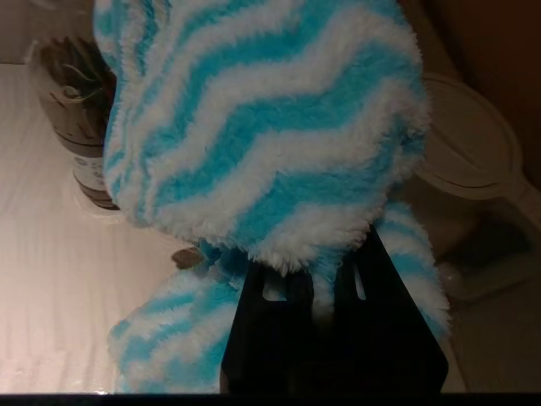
- lens-to-spot at (70, 278) distance: 0.34 metres
- depth of the spot at (479, 65): 0.33 metres
- range the spot at (428, 176) to the spot at (513, 93): 0.15 metres
- depth to the spot at (162, 251): 0.37 metres
- the spot at (479, 65) distance from the spot at (70, 278): 0.43 metres
- the spot at (478, 300) distance to camera: 0.34 metres
- camera depth of the spot at (513, 93): 0.30 metres
- viewer distance to the spot at (459, 236): 0.27 metres
